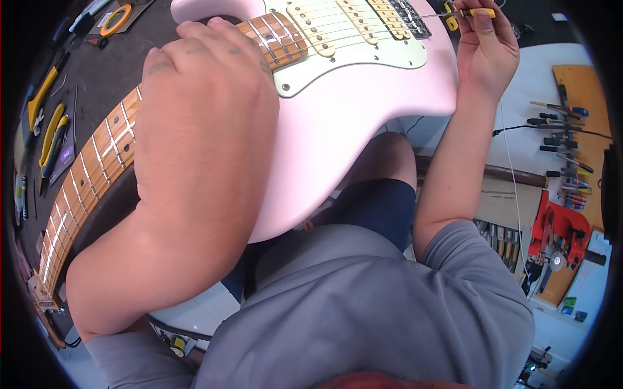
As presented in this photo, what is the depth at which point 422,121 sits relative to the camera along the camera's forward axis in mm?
955

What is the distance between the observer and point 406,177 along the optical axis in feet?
1.602

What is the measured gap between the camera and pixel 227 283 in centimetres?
39.6

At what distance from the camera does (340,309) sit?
182 millimetres

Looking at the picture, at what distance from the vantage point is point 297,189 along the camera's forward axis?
15.3cm

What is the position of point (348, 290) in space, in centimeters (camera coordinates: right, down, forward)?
(3.8, 11.0, 20.4)

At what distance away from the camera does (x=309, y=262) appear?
1.018ft

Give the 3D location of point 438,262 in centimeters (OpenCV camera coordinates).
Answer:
(16.7, 9.3, 22.0)

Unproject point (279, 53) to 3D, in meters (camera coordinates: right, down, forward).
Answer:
(-0.026, -0.106, 0.121)

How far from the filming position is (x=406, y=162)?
1.638ft

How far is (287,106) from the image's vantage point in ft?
0.456

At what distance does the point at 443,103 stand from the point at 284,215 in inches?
9.59

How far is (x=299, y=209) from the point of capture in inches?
6.18
